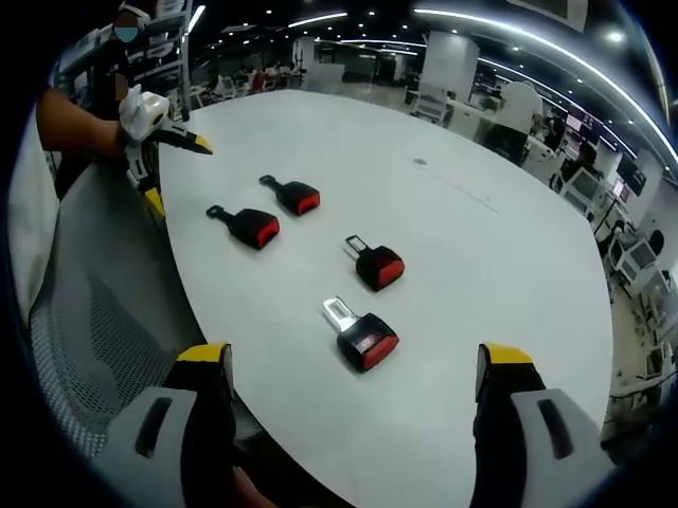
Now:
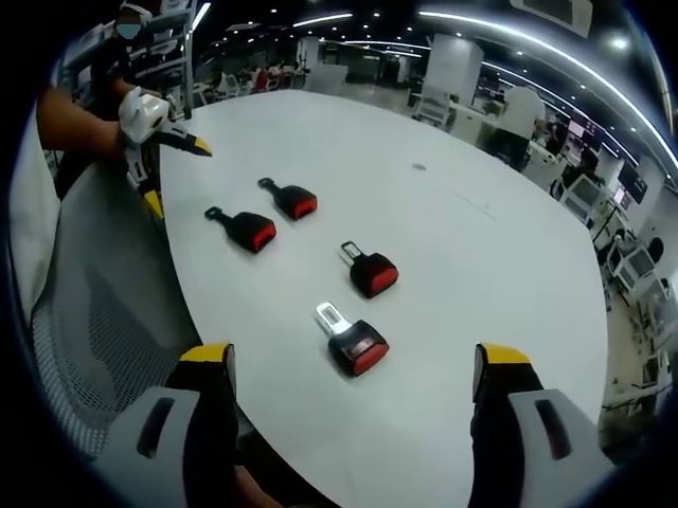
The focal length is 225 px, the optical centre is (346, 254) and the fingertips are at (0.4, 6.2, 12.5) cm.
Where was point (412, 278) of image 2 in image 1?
[417, 272]
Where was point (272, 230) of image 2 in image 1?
[276, 226]
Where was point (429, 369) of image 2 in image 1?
[438, 363]
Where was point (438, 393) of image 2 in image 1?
[447, 387]
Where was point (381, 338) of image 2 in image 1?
[391, 330]
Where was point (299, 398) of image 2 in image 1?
[307, 396]
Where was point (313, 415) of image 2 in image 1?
[322, 413]
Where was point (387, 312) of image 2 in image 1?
[394, 305]
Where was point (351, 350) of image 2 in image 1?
[360, 344]
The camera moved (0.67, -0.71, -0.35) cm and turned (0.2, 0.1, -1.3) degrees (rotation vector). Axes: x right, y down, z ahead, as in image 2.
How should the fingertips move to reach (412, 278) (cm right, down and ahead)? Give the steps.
Same point in image 1: (417, 272)
Lens distortion: small
With the camera's turn undone = (417, 272) rotated by (-0.2, -0.1, 1.3) degrees = (416, 274)
Parallax in x = 416 - 412 = 4 px, too small to triangulate
Estimated depth ~ 32.4 cm
Right of the camera ~ 9.9 cm
Down from the camera ~ 3.7 cm
Offset = (right, down, depth) - fingertips = (9.9, 3.7, 32.4) - (0.4, 6.2, 12.5) = (9.5, -2.5, 19.9) cm
Would the fingertips close on that exact spot? no
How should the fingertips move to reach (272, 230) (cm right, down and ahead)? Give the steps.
Same point in image 1: (276, 226)
Lens distortion: small
With the camera's turn undone = (276, 226) rotated by (-0.2, -0.1, 1.3) degrees = (276, 225)
Parallax in y = 225 - 230 = -5 px, too small to triangulate
Estimated depth ~ 33.0 cm
Right of the camera ~ -11.2 cm
Down from the camera ~ -3.7 cm
Offset = (right, down, depth) - fingertips = (-11.2, -3.7, 33.0) - (0.4, 6.2, 12.5) = (-11.6, -9.9, 20.5) cm
Would the fingertips close on that exact spot? no
